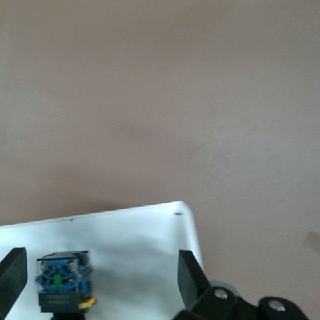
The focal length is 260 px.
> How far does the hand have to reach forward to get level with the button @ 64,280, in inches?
1.0
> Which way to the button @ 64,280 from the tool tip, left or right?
left
